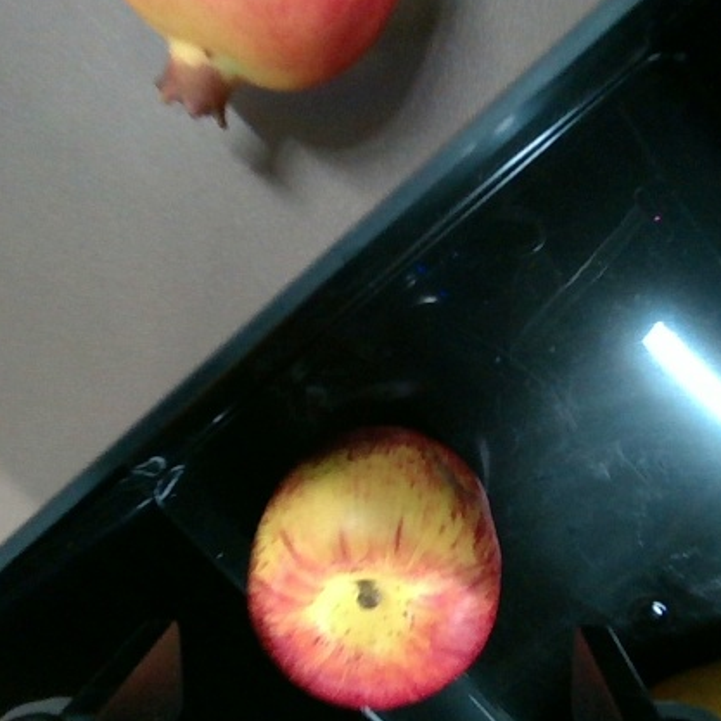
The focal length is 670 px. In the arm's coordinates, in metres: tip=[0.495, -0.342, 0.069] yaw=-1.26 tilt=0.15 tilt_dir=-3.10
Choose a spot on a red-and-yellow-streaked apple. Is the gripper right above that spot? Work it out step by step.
Red-and-yellow-streaked apple: at (376, 566)
Going straight down, the gripper lands at: (378, 656)
Offset right in the image ≈ 0.000 m
Offset up in the image ≈ 0.026 m
Image right, in the arm's axes = (cos(yaw), sin(yaw)) = (cos(-1.26), sin(-1.26)) = (0.306, -0.952)
Image up, in the arm's axes = (-sin(yaw), cos(yaw)) = (0.952, 0.306)
Move = offset right × image right + offset up × image up = 0.000 × (0.306, -0.952) + 0.026 × (0.952, 0.306) = (0.025, 0.008) m
New position = tip + move = (0.495, -0.342) + (0.025, 0.008) = (0.520, -0.334) m
Length of the move = √(0.025² + 0.008²) = 0.026 m
Lined up (within 0.02 m)? 0.026 ≥ 0.02, so no
